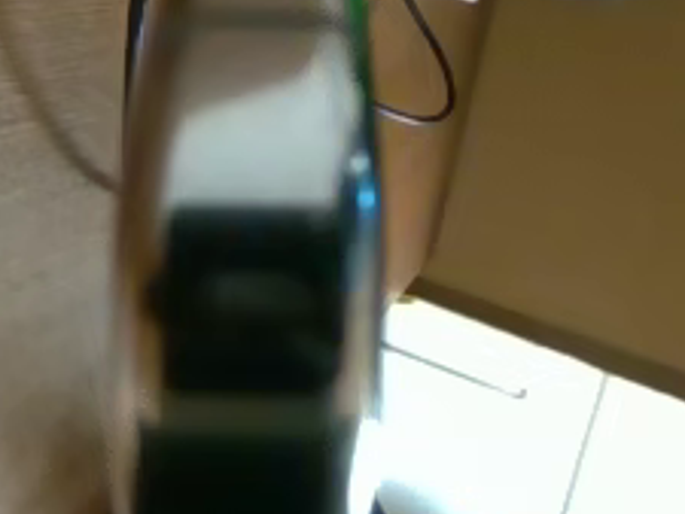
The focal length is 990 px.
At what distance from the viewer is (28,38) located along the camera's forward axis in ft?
0.848

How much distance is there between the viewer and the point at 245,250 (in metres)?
0.051

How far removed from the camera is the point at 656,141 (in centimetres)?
85.8

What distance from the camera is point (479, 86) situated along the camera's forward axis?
2.963 feet

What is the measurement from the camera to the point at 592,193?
35.15 inches

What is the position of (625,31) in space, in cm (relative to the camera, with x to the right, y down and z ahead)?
(24.0, -19.3, 84.0)

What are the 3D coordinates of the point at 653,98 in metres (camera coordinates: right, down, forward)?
(0.263, -0.136, 0.848)

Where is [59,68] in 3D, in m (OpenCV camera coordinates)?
(-0.081, -0.054, 0.275)

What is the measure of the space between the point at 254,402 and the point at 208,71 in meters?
0.020

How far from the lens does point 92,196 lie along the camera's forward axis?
0.318m

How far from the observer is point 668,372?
2.994 feet

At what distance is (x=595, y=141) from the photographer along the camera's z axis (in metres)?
0.878

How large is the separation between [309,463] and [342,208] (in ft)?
0.045

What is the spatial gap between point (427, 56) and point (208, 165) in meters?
0.666

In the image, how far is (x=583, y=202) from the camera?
35.31 inches
